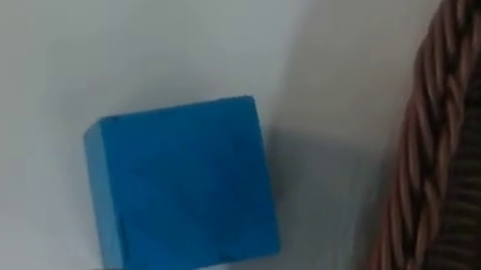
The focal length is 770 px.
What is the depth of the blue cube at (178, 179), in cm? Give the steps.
Physical size ≈ 4.8 cm
Edge pixels: (167, 108), (194, 269)
Size in the image = √((194 - 167)² + (269 - 108)²) = 163 px
Depth = focal length × physical size / size in the image = 770 × 4.8 / 163 = 22.7 cm
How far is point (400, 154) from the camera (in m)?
0.232
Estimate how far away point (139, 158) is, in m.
0.228
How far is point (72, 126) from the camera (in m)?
0.275
